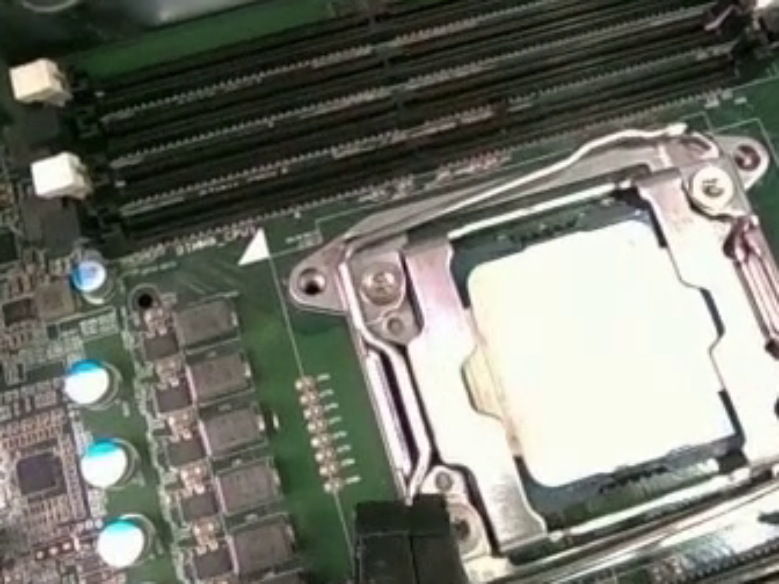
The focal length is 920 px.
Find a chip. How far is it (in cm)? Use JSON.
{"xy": [209, 320], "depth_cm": 17.2}
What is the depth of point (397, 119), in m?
0.190
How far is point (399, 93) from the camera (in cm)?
19.1
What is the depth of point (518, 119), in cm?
19.1
